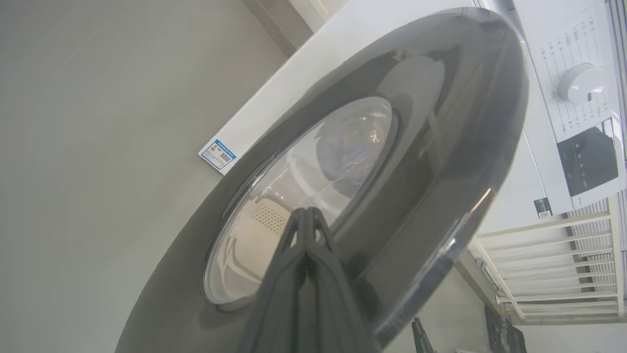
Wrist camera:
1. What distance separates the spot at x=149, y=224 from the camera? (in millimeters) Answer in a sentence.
Looking through the camera, the spot at x=149, y=224 is about 527 mm away.
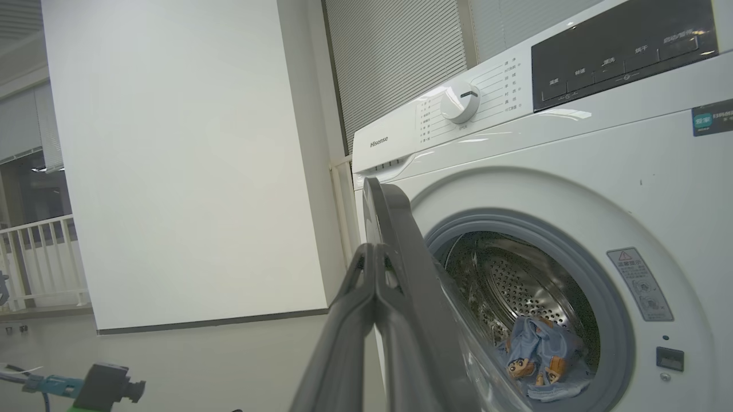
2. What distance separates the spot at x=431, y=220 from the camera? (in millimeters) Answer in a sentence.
Looking through the camera, the spot at x=431, y=220 is about 439 mm away.
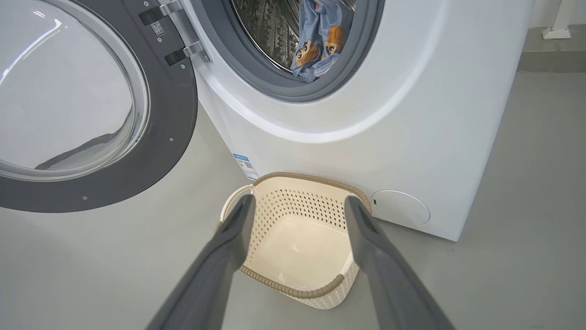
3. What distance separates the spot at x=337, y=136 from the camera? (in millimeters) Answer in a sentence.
Looking through the camera, the spot at x=337, y=136 is about 364 mm away.
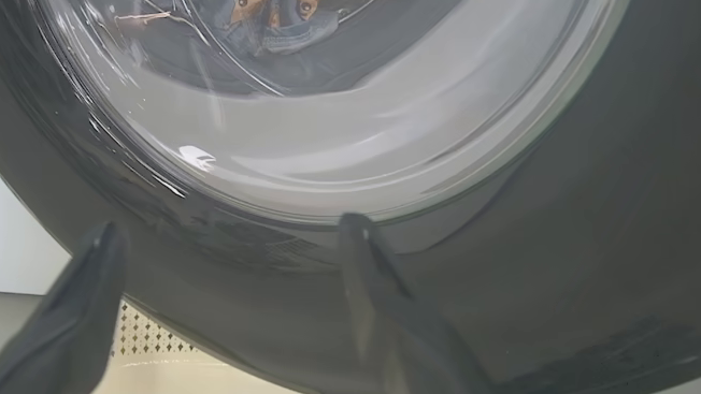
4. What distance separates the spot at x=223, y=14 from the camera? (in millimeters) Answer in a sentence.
Looking through the camera, the spot at x=223, y=14 is about 382 mm away.
